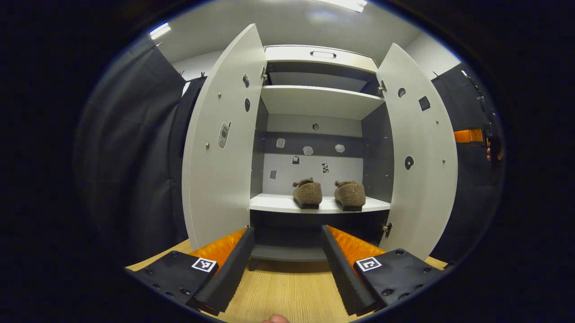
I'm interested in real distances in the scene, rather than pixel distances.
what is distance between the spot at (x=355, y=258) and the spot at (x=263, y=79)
60.8 centimetres
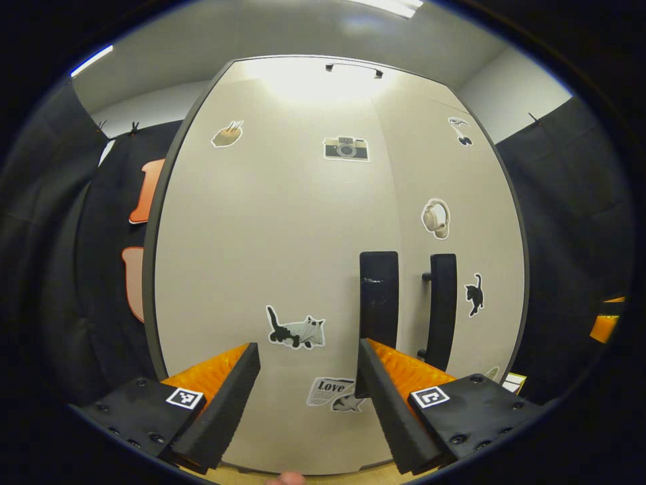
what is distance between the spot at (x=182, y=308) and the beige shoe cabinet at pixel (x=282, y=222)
13.1 centimetres
